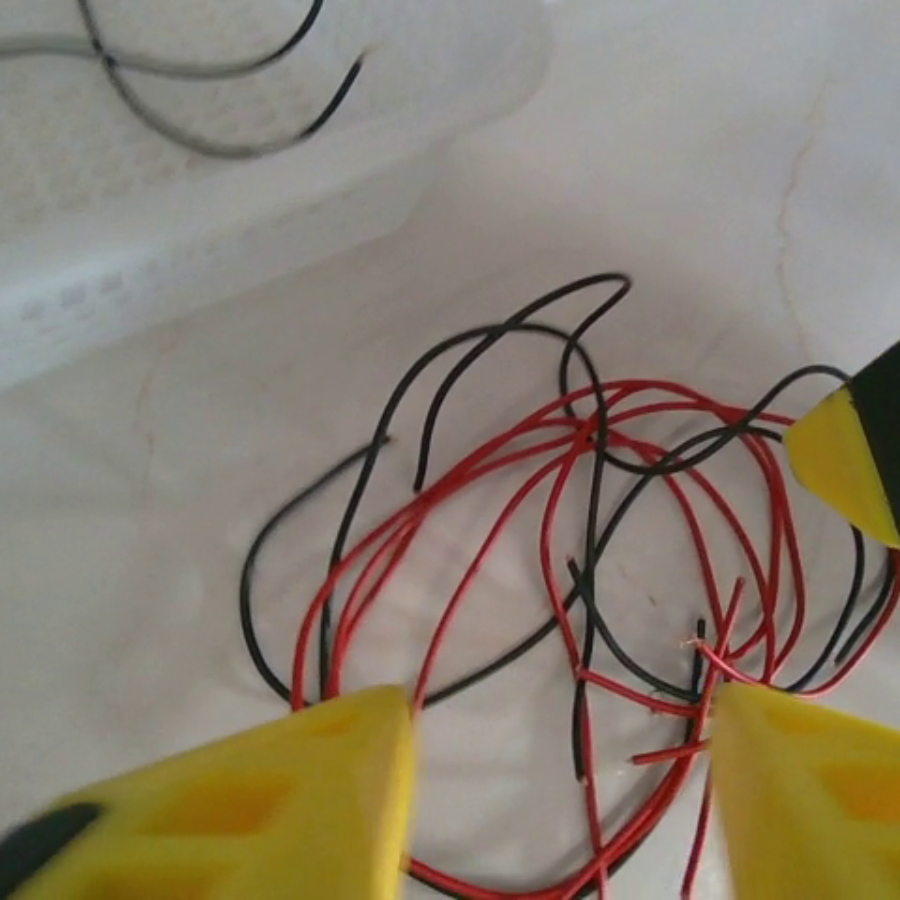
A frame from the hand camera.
Query: Still short of the white perforated plastic basket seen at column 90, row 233 after the jaws advance 20 centimetres straight ahead? Return a boolean.
Result: false
Query: Estimate how far the white perforated plastic basket sits to the left or right of the gripper tips. Give it in centimetres. Roughly is fine.
Result: 11 to the left
